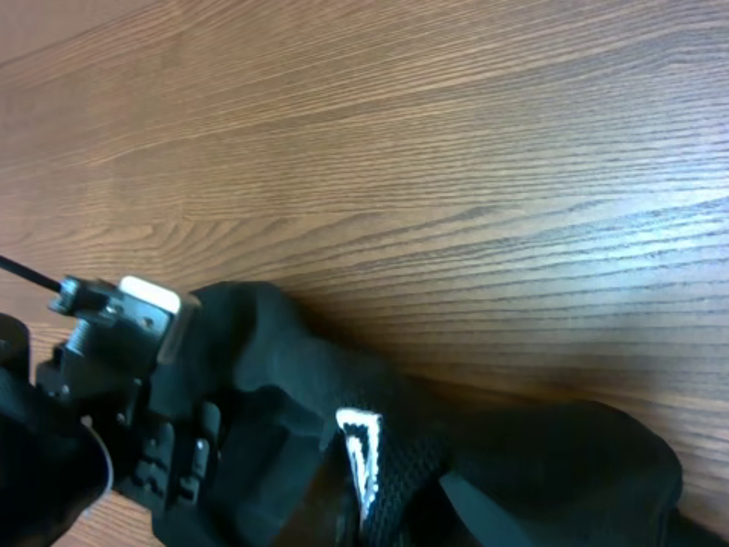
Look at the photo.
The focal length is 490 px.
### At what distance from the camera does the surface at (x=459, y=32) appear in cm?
36.8

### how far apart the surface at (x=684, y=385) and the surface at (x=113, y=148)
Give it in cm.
60.6

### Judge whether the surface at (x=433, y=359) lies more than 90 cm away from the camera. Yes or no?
No.

